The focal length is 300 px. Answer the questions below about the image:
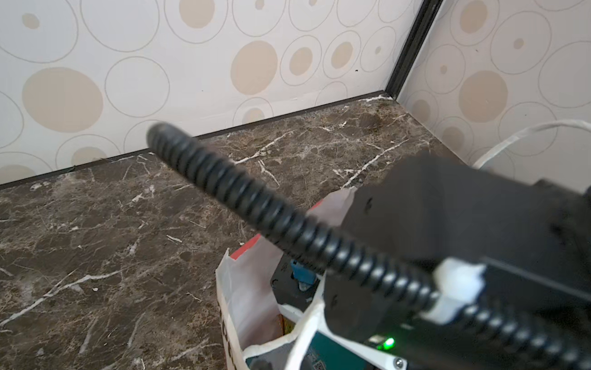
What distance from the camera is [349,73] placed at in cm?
78.0

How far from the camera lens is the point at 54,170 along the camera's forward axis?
0.518 metres

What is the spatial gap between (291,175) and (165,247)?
0.257 metres

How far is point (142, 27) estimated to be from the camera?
468 mm

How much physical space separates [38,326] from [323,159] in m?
0.514

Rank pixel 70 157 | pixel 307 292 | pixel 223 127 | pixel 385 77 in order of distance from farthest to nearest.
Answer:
pixel 385 77
pixel 223 127
pixel 70 157
pixel 307 292

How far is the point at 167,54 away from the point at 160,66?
2.1cm

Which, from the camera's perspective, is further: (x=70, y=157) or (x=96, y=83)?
(x=70, y=157)

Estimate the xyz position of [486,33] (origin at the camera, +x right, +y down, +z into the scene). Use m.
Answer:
(0.400, -0.294, 0.683)

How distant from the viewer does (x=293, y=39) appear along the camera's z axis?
63.1 centimetres

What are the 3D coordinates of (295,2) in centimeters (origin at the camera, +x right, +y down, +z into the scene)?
(-0.2, -31.1, 58.2)

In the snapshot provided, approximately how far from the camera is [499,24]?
659 mm

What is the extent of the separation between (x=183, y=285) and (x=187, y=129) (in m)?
0.323

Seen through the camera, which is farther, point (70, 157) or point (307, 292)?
point (70, 157)

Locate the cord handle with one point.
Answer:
[300, 342]

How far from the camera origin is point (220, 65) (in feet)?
1.905

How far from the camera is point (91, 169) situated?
1.675ft

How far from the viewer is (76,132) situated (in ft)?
1.656
